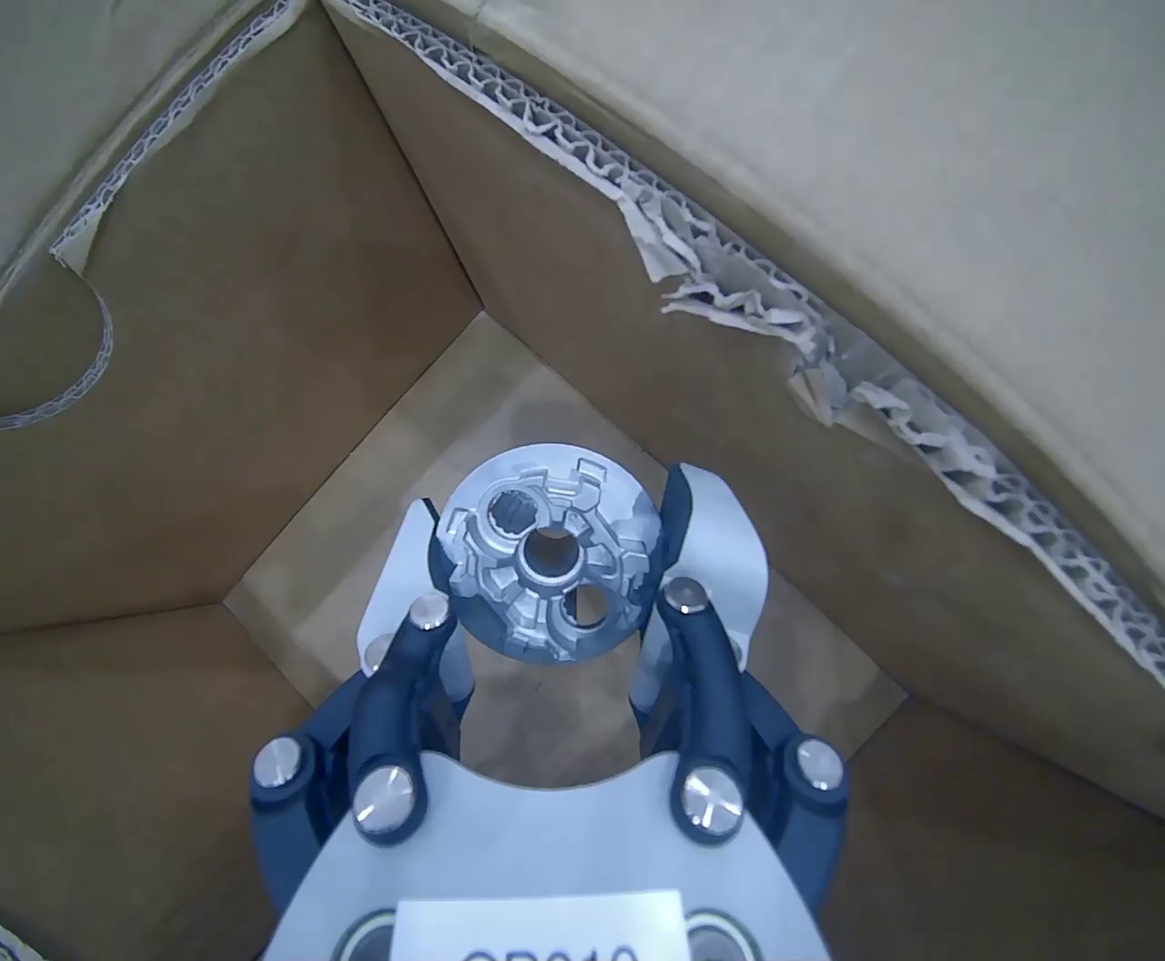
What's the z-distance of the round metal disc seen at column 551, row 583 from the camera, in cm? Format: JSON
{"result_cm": 10.2}

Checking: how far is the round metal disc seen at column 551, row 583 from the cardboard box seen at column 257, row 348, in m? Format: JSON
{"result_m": 0.136}

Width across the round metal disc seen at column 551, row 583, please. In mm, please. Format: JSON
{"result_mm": 53}

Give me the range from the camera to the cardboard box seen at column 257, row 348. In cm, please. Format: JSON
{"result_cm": 15.0}

